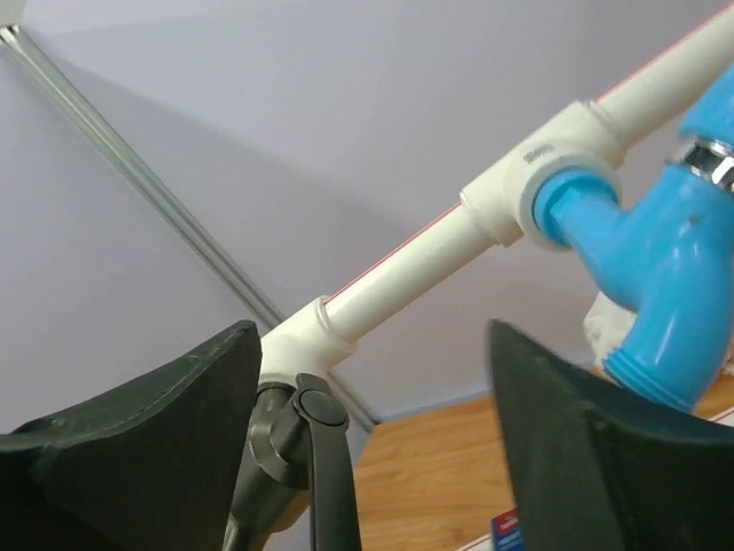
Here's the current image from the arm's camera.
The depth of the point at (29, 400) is 0.654 meters.
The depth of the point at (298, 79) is 0.662 meters.
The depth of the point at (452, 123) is 0.606 meters.
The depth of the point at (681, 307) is 0.112 meters.
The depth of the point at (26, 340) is 0.678 meters.
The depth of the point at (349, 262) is 0.802 meters.
